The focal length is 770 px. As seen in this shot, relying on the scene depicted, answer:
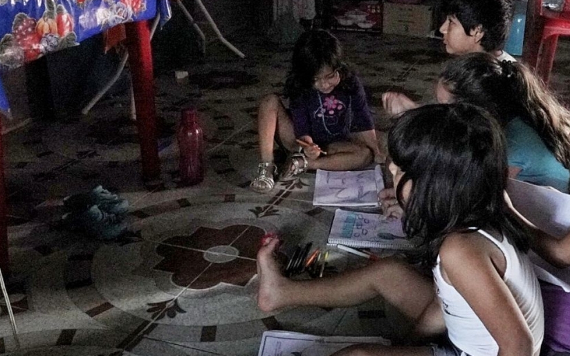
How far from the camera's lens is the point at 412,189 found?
1.23m

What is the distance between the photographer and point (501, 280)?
118 centimetres

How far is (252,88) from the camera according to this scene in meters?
3.44

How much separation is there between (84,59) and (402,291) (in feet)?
6.72

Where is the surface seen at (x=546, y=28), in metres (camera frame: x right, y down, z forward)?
(1.00, -0.57, 2.90)

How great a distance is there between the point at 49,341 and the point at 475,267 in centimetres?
91

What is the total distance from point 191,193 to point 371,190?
534 millimetres

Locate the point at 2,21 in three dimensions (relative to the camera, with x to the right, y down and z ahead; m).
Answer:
(-0.59, -0.33, 1.62)

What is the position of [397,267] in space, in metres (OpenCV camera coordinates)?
(0.22, 0.18, 1.53)

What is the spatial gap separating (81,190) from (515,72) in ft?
4.30

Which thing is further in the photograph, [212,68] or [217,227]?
[212,68]

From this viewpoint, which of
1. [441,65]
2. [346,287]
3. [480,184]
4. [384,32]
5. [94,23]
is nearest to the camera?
[480,184]

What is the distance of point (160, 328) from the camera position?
165 cm

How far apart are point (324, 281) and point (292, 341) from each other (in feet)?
0.45

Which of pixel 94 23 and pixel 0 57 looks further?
pixel 94 23

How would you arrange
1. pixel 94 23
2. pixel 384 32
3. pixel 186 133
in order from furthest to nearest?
pixel 384 32
pixel 186 133
pixel 94 23

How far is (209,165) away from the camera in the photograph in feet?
8.33

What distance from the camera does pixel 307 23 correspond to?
433cm

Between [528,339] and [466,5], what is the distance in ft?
3.68

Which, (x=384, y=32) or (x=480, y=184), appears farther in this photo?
(x=384, y=32)

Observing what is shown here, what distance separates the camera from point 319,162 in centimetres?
238

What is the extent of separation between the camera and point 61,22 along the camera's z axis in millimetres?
1794

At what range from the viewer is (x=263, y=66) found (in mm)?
3813
